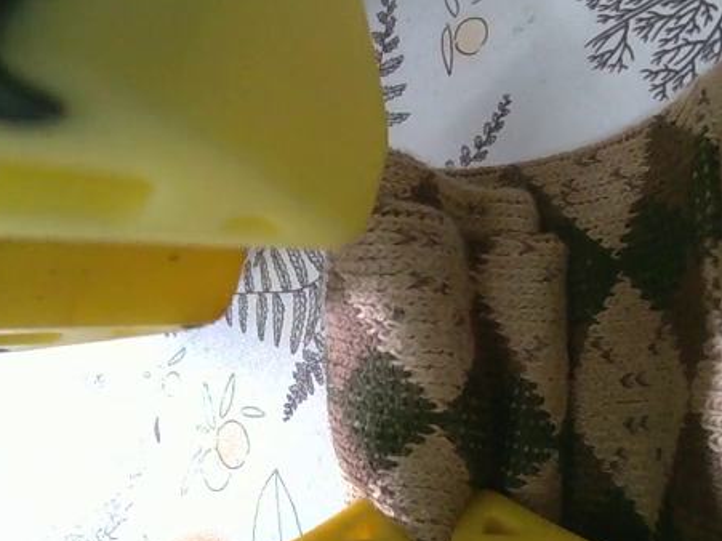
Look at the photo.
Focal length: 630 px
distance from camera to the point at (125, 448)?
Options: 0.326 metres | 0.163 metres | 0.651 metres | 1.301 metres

0.163 metres

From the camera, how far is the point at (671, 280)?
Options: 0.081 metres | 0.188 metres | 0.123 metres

0.081 metres

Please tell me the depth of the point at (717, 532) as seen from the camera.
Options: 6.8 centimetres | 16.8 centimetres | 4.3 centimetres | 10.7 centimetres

6.8 centimetres

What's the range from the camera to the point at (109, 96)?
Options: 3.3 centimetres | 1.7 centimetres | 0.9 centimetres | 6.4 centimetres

3.3 centimetres

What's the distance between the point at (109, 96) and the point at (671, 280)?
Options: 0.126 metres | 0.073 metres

0.073 metres

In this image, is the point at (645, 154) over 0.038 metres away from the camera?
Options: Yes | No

Yes

